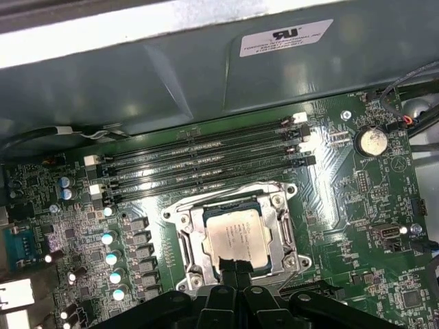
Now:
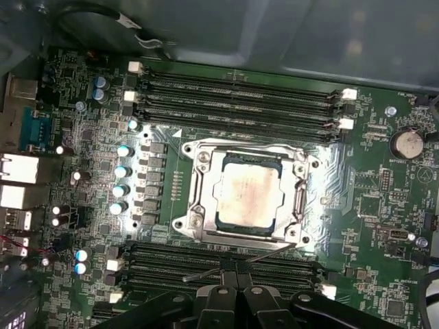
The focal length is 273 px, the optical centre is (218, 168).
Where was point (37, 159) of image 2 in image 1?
[28, 279]
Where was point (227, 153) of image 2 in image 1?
[204, 208]
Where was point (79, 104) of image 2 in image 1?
[53, 207]
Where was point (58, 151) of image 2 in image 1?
[47, 260]
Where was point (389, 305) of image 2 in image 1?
[405, 297]
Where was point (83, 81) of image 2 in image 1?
[49, 184]
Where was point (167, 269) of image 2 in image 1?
out of view
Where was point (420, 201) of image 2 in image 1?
[402, 190]
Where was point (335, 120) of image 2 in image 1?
[296, 144]
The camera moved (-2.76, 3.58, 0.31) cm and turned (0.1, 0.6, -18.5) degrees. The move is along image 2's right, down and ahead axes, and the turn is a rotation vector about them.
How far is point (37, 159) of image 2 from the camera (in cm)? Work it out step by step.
Same point in image 1: (28, 279)
Lens distortion: small
With the camera's turn undone = (28, 279) rotated by (-0.1, -0.6, 18.5) degrees = (-2, 213)
Parallax in y = 213 - 159 = 54 px
Pixels from centre = 213 - 168 = 45 px
Depth = (focal length · move down - pixels from centre · move ahead) / parallax = (273 · 3.58 - 45 · 0.31) / 54 = (977.34 - 13.95) / 54 = 963.39 / 54 = 17.8 cm
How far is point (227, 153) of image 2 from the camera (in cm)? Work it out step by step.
Same point in image 1: (204, 208)
Lens distortion: small
With the camera's turn undone = (204, 208) rotated by (-0.1, -0.6, 18.5) degrees = (189, 202)
Parallax in y = 202 - 153 = 49 px
Pixels from centre = 202 - 168 = 34 px
Depth = (focal length · move down - pixels from centre · move ahead) / parallax = (273 · 3.58 - 34 · 0.31) / 49 = (977.34 - 10.54) / 49 = 966.8 / 49 = 19.7 cm
